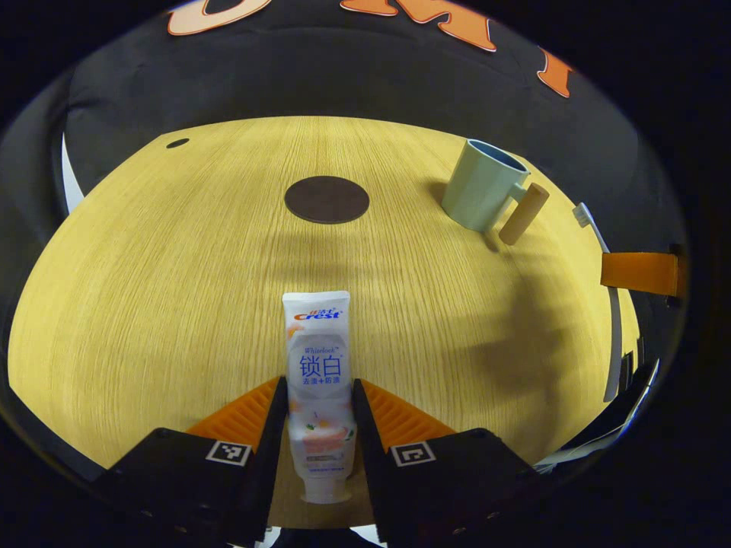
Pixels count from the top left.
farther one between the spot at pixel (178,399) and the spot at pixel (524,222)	the spot at pixel (524,222)
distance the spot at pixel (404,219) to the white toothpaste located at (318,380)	0.212m
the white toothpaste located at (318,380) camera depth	0.138m
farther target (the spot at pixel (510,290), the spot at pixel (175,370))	the spot at pixel (510,290)
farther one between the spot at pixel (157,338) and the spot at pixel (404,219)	the spot at pixel (404,219)
